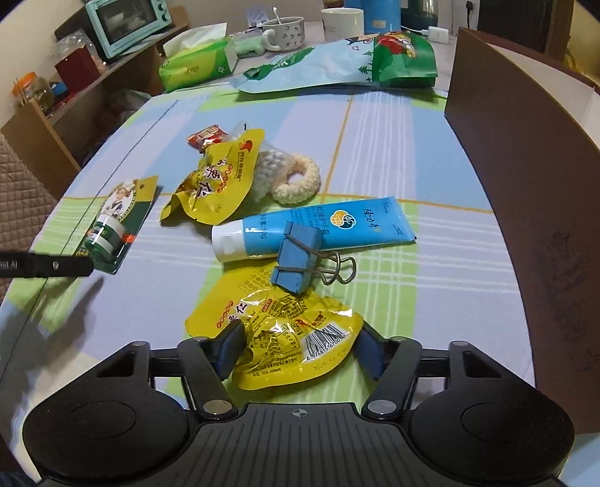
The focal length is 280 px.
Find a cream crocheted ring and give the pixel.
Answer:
(296,180)

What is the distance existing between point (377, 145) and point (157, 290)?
231mm

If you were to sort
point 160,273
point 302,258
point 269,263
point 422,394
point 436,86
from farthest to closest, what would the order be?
point 436,86 > point 160,273 > point 269,263 > point 302,258 > point 422,394

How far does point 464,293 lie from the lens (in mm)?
160

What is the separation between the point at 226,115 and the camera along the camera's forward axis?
0.316 meters

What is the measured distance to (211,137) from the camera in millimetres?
267

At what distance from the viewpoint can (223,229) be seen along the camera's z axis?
181 millimetres

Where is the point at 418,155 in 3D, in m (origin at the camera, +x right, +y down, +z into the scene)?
(0.109, -0.095, 0.228)

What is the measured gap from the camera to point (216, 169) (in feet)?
0.678

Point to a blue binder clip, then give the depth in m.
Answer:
[298,260], 0.163 m

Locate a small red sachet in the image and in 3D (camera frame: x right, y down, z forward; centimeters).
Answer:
(206, 137), at (-9.8, -13.0, 26.8)

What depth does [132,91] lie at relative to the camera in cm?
83.4

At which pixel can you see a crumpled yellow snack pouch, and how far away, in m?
[278,337], 0.141 m

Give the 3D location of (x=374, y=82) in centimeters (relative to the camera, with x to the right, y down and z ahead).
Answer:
(9.7, -22.6, 29.9)

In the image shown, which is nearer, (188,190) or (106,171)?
(188,190)

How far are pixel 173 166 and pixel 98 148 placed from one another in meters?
0.888

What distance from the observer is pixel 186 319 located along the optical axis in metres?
0.178

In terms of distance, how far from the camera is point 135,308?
7.66 inches

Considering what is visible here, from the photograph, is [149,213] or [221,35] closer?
[149,213]

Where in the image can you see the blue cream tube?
[319, 229]

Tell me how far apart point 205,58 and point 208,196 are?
1.193 feet

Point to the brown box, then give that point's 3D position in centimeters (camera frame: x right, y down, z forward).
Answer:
[525,187], at (15.7, -4.9, 14.2)

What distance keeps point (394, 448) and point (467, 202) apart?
0.688 feet
